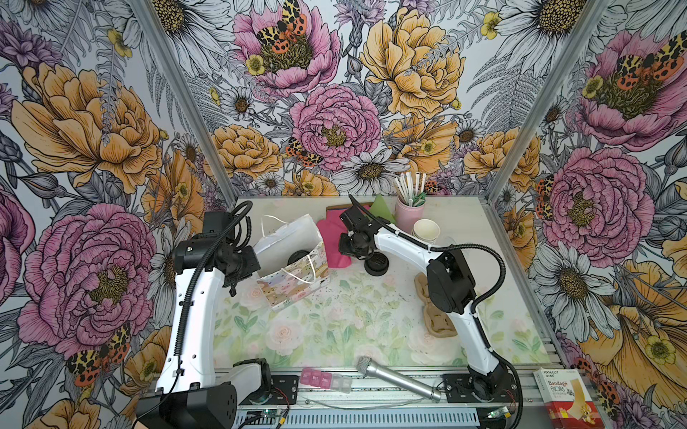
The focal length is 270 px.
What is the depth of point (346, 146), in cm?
107.2
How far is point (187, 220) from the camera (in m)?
0.936
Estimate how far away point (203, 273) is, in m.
0.450
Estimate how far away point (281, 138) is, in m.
1.046
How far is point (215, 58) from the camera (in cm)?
83.1
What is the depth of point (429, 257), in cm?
59.5
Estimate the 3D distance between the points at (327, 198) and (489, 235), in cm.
71.3
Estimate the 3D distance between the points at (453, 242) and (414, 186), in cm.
27.6
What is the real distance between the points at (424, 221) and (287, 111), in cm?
62.0
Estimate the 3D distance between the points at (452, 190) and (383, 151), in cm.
40.0
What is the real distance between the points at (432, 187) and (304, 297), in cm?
74.5
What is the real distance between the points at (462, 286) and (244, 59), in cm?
89.4
